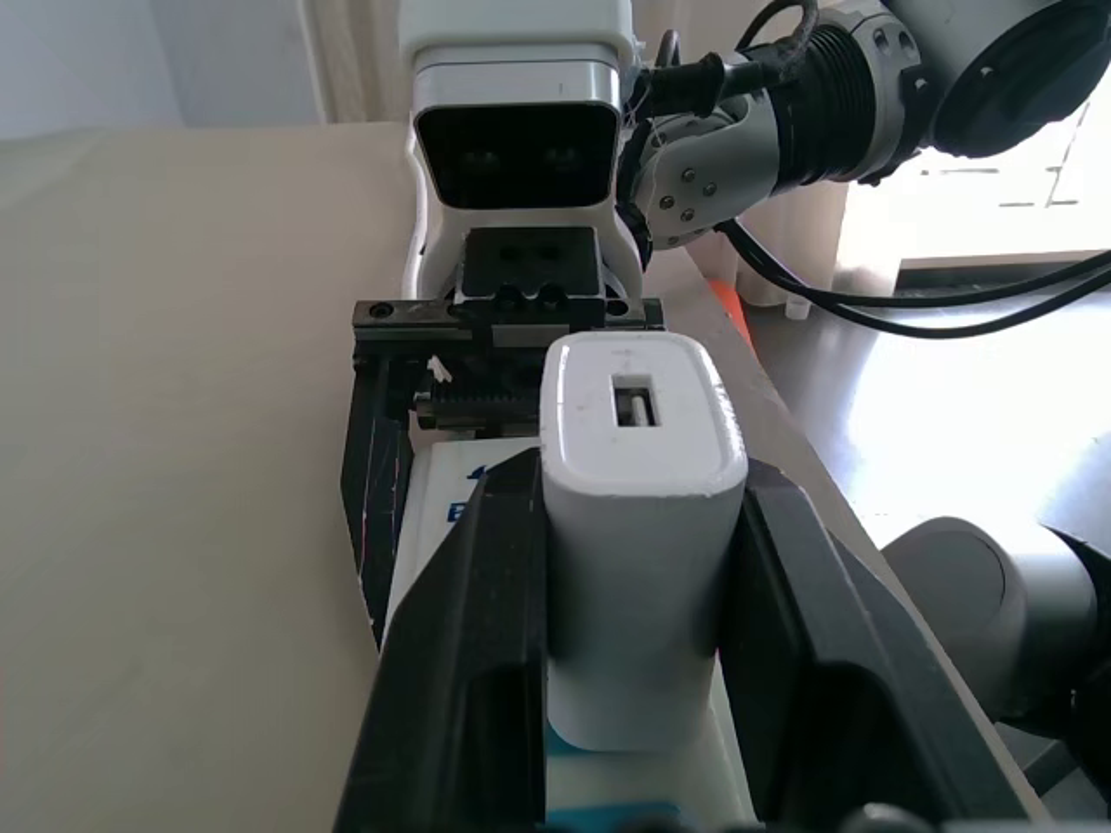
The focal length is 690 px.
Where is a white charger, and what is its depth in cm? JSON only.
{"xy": [639, 556], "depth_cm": 7.5}
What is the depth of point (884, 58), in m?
0.245
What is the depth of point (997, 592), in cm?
28.4
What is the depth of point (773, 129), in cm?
26.0
